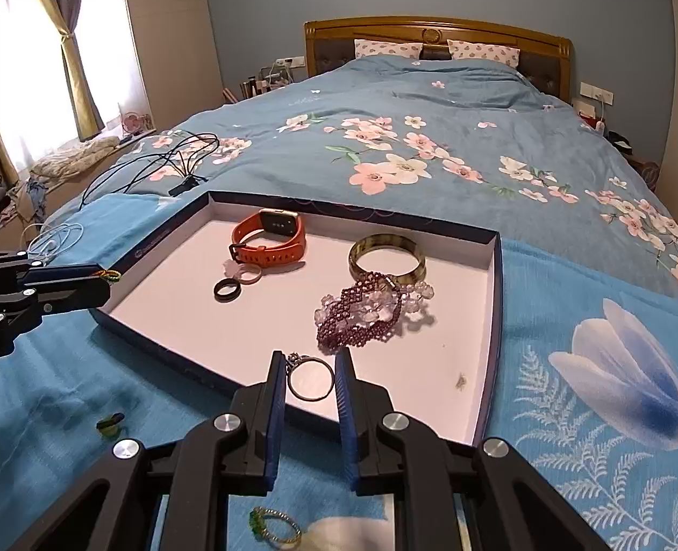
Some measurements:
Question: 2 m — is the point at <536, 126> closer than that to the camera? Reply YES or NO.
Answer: YES.

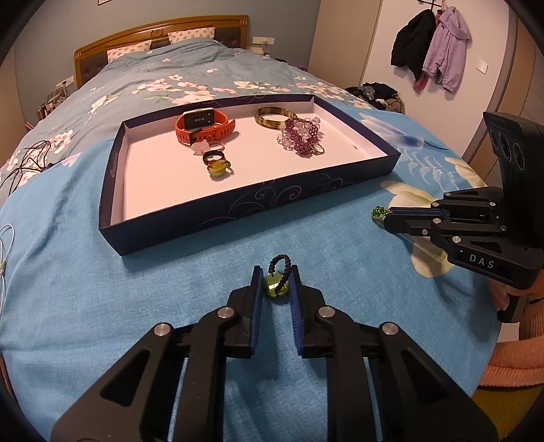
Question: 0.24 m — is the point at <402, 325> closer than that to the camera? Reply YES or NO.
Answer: YES.

